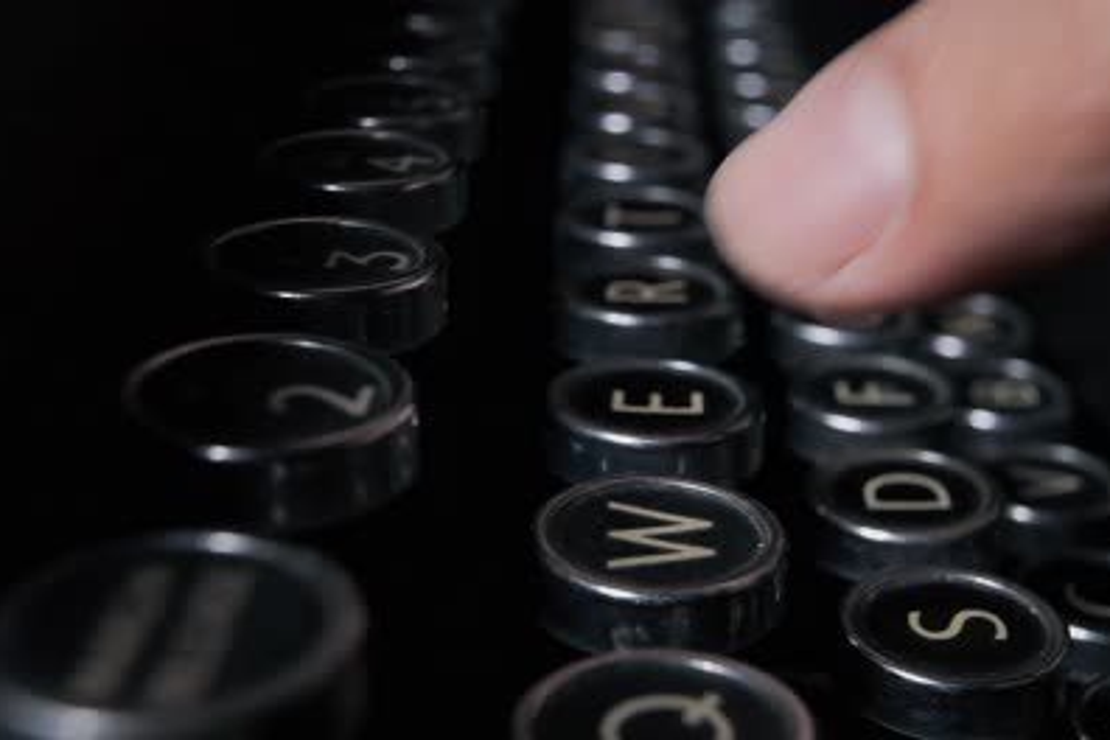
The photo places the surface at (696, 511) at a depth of 13.6 cm.
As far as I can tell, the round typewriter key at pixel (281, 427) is 11.7 cm from the camera.
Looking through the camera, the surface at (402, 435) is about 11.9 cm away.
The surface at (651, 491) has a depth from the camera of 13.8 cm.
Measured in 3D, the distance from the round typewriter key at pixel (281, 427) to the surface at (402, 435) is 0.6 cm.
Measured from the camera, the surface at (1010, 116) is 13.1 cm away.
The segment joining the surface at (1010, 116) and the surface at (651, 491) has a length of 2.9 cm.
